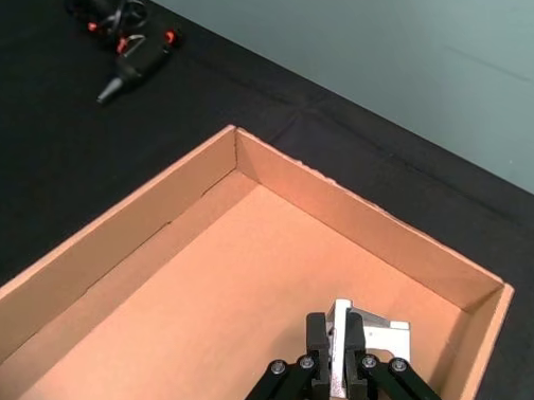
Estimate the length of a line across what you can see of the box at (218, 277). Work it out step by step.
True size ≈ 24.7 cm
Edges: (12, 281), (493, 274)
Apparent size = sqrt((493 - 12)^2 + (281 - 274)^2) = 481 px
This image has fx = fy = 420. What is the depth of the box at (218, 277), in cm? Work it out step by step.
Distance from the camera = focal length * true size / apparent size = 420 * 24.7 / 481 = 21.6 cm
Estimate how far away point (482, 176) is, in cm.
34.1
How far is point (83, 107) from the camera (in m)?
0.344
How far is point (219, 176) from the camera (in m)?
0.299
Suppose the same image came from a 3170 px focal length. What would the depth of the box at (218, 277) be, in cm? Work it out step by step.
Distance from the camera = focal length * true size / apparent size = 3170 * 24.7 / 481 = 162.8 cm
